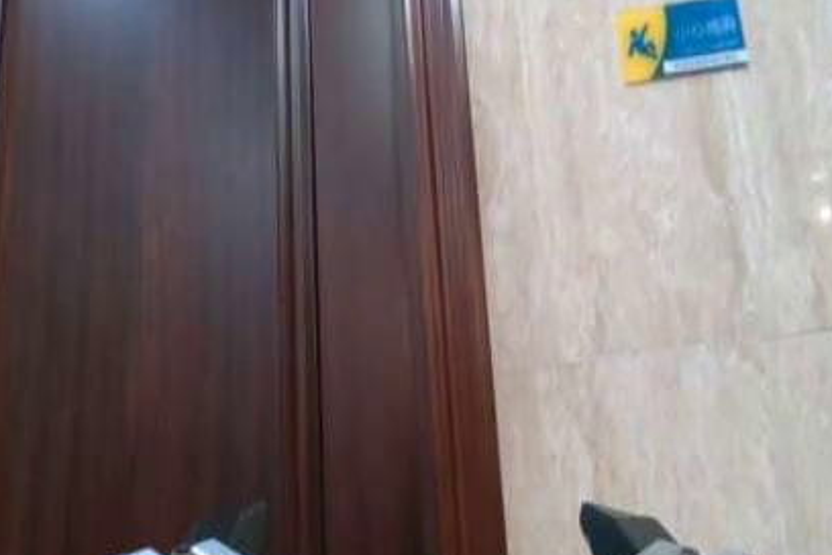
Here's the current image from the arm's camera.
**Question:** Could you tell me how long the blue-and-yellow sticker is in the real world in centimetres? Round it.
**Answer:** 12

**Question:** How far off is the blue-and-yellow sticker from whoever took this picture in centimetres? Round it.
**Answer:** 67

